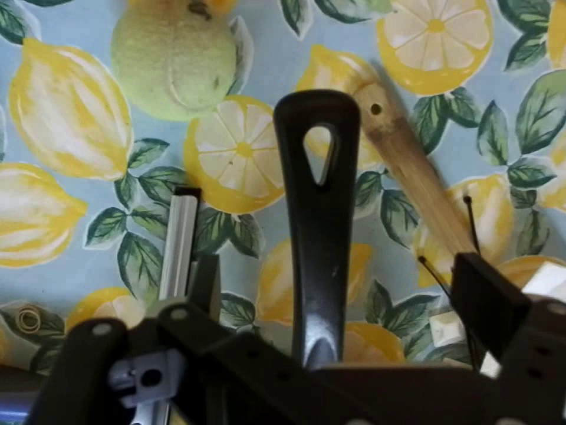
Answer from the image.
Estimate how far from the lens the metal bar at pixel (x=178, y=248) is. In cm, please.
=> 28.5 cm.
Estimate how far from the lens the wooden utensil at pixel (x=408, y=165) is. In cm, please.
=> 29.9 cm.
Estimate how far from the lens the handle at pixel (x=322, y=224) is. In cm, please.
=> 18.6 cm.
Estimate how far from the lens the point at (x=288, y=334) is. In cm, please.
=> 31.5 cm.
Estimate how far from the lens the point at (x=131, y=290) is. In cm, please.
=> 29.1 cm.
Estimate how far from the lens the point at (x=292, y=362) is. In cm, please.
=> 9.0 cm.
